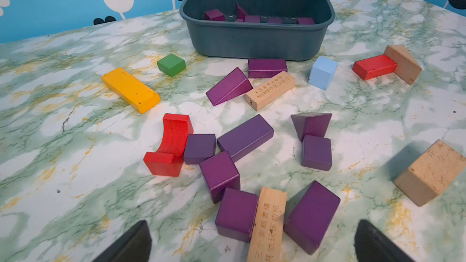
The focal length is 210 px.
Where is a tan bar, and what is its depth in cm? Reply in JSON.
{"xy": [265, 244], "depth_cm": 17.0}
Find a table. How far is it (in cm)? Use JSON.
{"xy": [36, 196], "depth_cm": 20.5}
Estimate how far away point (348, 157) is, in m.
0.239
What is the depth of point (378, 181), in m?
0.221
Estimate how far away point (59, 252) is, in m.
0.176
